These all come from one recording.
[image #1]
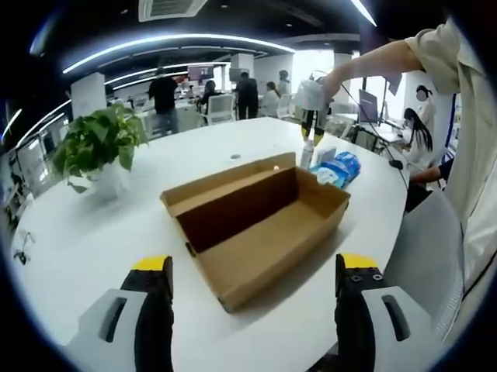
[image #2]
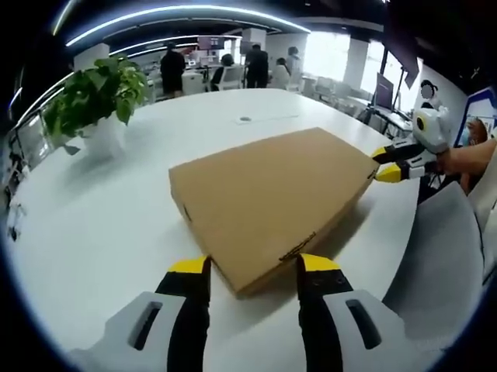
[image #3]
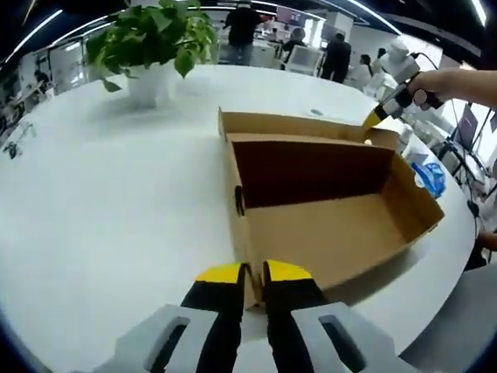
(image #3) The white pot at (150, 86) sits 37.1 cm from the camera.
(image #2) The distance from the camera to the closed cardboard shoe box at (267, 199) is 14.6 cm.
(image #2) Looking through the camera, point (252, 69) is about 252.9 cm away.
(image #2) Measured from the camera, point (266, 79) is 270.9 cm away.
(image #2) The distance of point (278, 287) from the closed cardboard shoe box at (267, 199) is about 11.8 cm.
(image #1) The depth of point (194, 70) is 254.2 cm.
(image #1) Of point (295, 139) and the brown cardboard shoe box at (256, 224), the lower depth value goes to the brown cardboard shoe box at (256, 224).
